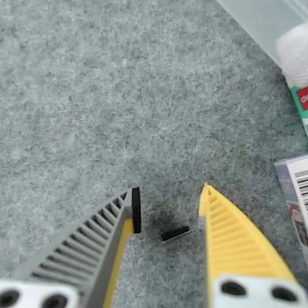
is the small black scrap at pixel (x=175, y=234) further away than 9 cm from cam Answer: Yes
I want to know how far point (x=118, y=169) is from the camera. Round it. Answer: 14 cm
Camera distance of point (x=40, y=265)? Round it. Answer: 8 cm
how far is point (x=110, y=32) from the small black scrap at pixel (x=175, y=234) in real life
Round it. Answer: 10 cm
